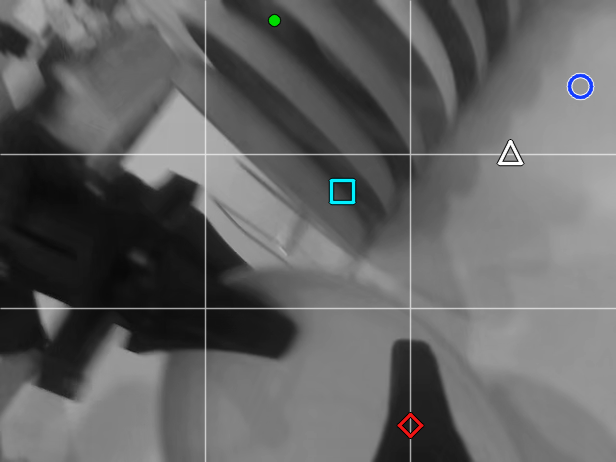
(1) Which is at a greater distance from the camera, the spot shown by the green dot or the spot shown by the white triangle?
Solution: The spot shown by the white triangle.
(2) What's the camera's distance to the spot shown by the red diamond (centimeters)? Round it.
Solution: 9 centimetres.
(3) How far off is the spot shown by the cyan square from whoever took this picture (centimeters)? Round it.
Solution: 40 centimetres.
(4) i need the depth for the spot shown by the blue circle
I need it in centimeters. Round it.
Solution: 41 centimetres.
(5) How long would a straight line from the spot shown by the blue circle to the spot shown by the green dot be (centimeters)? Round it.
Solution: 23 centimetres.
